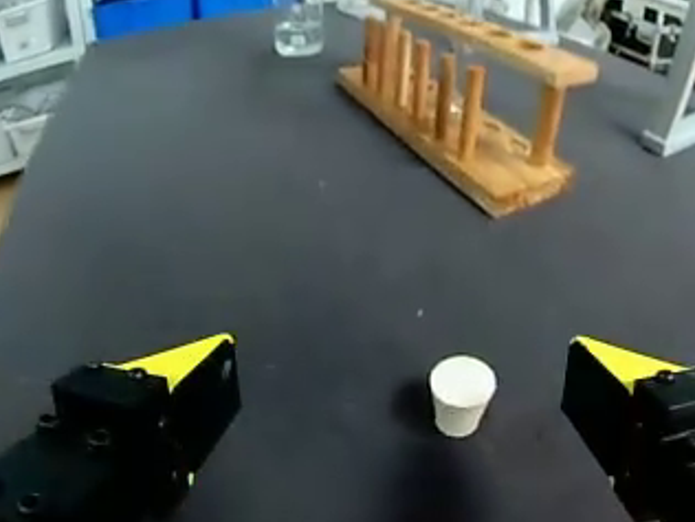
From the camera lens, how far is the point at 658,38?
2.388 m

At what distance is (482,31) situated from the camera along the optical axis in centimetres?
26.6

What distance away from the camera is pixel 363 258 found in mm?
231

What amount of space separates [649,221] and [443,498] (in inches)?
8.14

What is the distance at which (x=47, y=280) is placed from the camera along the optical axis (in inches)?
8.66

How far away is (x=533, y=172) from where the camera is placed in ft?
0.859

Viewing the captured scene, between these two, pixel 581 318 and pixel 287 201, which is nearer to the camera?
pixel 581 318

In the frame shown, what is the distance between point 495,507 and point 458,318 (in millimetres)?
87

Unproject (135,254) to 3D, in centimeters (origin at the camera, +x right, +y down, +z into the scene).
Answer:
(-11.7, 0.0, 23.8)

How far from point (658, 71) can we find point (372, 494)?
3.617 m

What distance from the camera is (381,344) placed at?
0.624ft

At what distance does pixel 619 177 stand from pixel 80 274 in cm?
34.3

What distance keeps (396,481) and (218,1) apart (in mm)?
1861

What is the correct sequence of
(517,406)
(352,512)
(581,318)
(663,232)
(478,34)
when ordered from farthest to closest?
(478,34) > (663,232) > (581,318) > (517,406) > (352,512)

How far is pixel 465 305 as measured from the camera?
20.3cm

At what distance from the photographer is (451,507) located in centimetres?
13.4

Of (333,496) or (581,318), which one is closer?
(333,496)

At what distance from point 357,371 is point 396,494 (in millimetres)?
55

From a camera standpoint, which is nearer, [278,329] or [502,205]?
[278,329]

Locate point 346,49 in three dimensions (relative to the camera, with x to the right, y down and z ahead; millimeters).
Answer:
(-5, -253, 519)

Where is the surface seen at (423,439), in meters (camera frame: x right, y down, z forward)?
(0.025, 0.064, 0.155)

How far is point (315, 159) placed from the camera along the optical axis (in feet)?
1.018

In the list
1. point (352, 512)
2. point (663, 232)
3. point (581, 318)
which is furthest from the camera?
point (663, 232)
